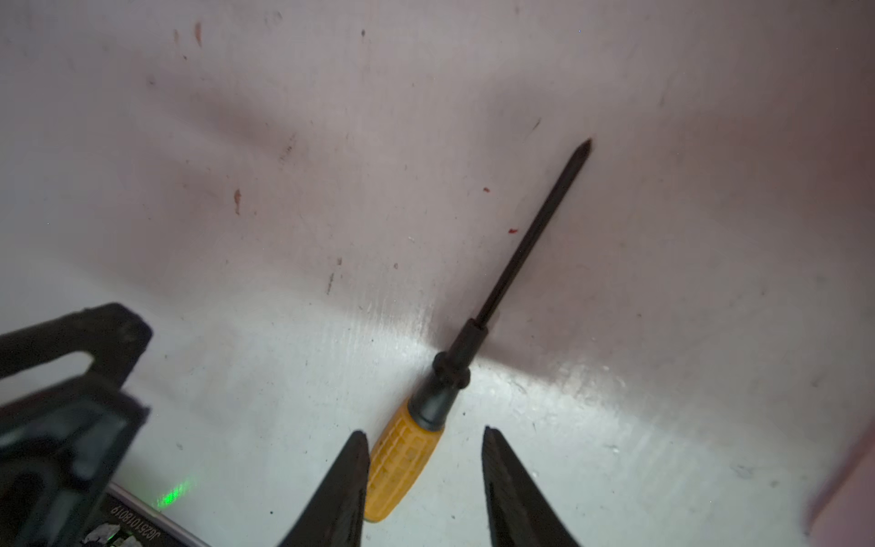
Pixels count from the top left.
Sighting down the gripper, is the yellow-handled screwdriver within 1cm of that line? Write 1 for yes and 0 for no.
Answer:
0
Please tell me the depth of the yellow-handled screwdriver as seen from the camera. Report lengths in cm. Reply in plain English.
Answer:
I'd say 11.7cm.
